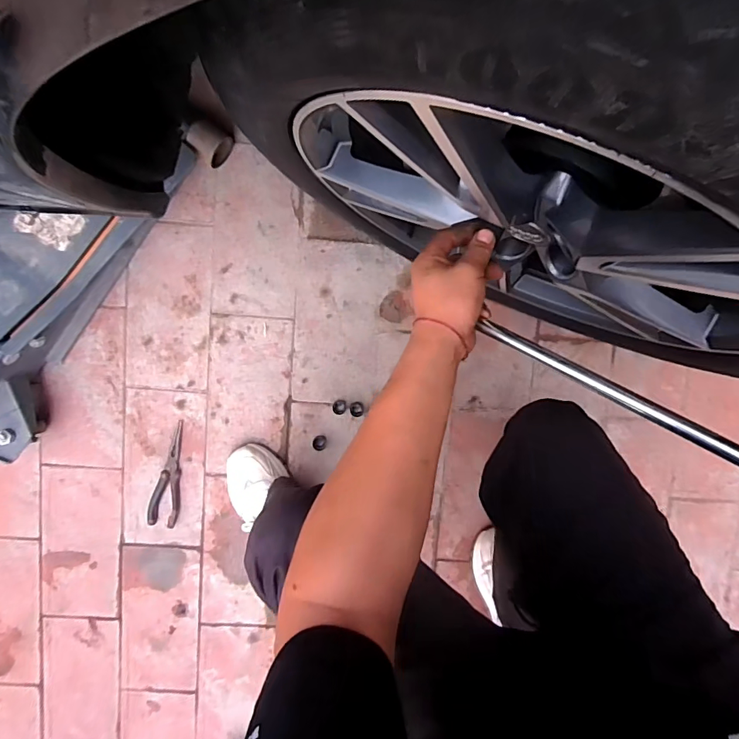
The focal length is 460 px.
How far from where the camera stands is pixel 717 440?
1.180ft

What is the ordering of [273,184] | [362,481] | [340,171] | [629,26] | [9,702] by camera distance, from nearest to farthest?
[629,26] < [362,481] < [340,171] < [273,184] < [9,702]

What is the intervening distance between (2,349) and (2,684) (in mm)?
693

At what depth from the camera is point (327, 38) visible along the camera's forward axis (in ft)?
0.794

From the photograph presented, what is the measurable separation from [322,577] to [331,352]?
1.827 ft

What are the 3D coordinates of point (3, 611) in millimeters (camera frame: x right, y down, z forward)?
(-699, 462, 876)

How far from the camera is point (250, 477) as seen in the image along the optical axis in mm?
806

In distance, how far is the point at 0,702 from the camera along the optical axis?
0.890 meters

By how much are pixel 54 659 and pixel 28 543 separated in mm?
243

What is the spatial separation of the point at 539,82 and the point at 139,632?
3.520 ft

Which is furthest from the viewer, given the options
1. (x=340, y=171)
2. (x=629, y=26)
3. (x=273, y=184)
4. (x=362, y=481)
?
(x=273, y=184)

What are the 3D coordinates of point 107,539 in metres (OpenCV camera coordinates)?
(-0.493, 0.320, 0.863)

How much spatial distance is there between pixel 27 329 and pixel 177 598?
555 mm

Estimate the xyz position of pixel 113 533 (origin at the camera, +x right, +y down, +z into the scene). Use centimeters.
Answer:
(-48.2, 30.9, 86.3)

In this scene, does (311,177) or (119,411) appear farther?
(119,411)

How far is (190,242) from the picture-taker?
809 millimetres

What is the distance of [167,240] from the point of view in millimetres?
805

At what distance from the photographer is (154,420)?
841 mm

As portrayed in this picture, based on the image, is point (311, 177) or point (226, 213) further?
point (226, 213)

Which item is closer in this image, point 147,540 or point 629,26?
point 629,26

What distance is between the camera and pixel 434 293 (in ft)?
1.354

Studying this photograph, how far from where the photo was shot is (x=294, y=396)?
0.852 meters

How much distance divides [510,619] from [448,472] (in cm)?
26.2
